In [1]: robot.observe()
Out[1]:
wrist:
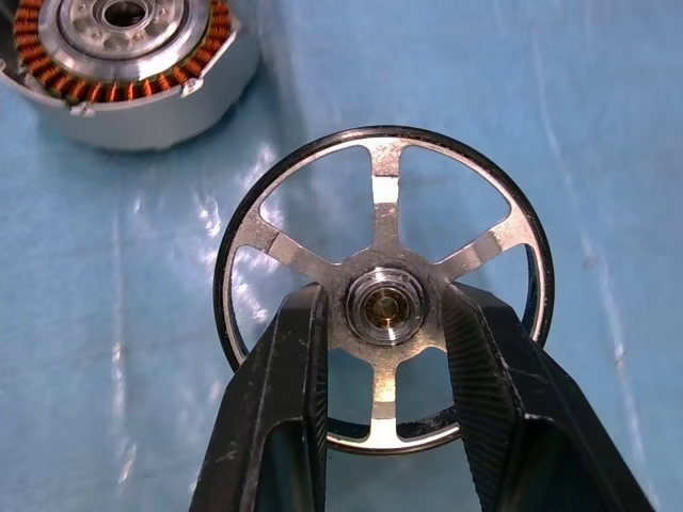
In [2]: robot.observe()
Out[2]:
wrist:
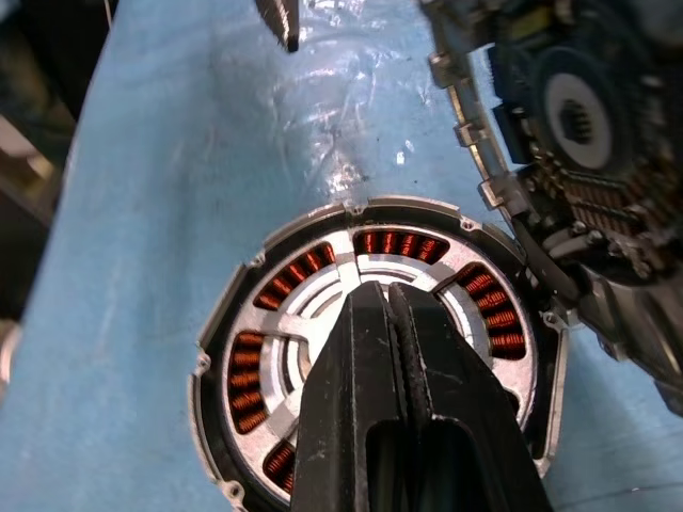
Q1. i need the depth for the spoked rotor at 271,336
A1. 11.5 cm

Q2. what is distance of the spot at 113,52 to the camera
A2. 30.6 cm

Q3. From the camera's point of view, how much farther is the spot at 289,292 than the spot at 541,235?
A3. 2.9 cm

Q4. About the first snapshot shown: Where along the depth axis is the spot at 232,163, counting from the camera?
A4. 16.3 cm

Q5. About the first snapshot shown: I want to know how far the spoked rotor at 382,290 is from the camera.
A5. 9.7 cm

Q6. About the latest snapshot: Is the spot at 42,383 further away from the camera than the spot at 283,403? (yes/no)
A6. Yes

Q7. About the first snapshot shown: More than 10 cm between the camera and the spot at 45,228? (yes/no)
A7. Yes

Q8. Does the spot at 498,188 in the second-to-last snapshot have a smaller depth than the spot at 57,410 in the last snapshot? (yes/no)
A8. Yes

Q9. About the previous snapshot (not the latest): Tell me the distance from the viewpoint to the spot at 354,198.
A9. 16.4 cm

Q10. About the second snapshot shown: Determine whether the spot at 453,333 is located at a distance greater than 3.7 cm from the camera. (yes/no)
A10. Yes

